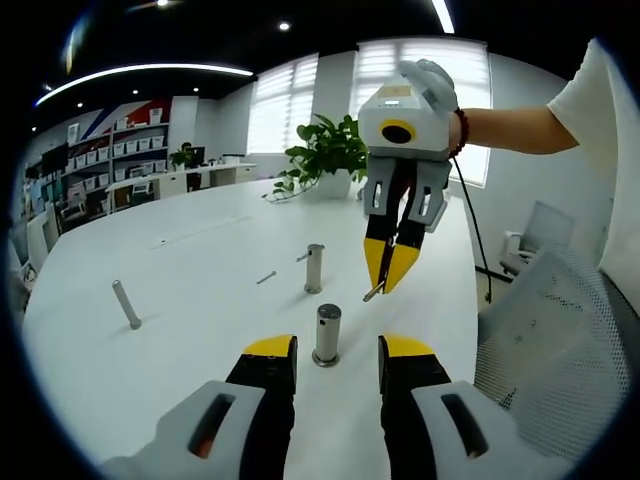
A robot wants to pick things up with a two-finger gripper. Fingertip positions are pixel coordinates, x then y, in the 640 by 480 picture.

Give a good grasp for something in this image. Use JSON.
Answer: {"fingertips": [[304, 333], [351, 338]]}

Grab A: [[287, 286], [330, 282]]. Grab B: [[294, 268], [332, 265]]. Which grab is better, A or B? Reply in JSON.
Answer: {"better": "B", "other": "misses"}

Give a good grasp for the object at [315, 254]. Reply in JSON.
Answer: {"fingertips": [[289, 268], [337, 266]]}

